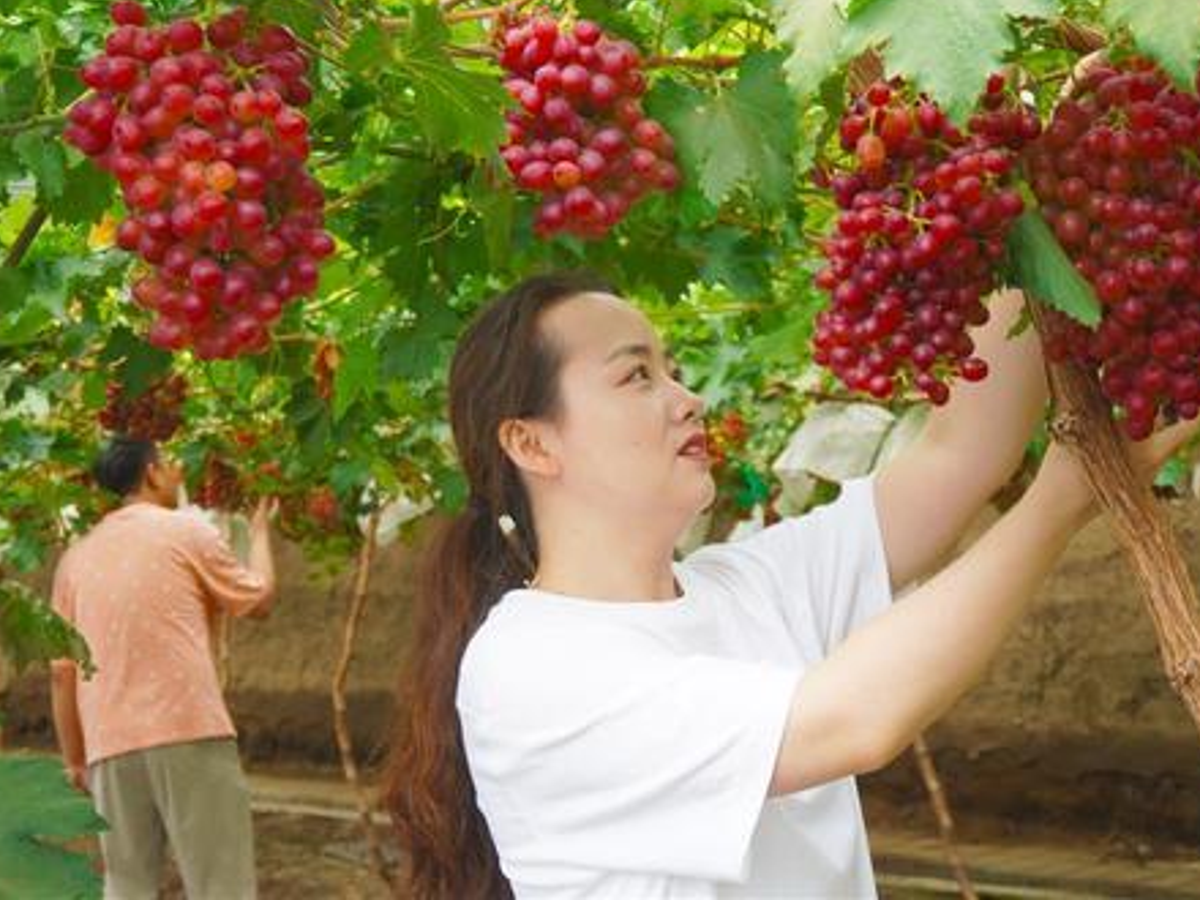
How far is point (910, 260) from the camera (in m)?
1.630
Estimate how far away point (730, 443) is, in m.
6.375
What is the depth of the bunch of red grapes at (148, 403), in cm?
539.1
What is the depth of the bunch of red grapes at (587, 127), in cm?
177.2
